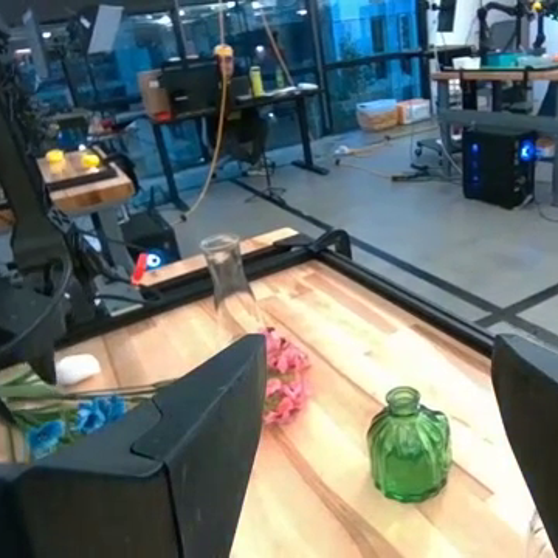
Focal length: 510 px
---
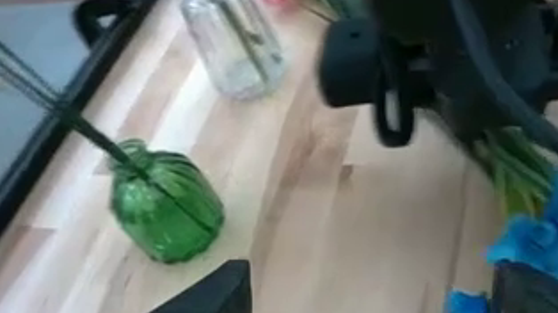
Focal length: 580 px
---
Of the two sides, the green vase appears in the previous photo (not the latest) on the right.
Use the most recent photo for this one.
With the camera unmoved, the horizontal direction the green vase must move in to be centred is right.
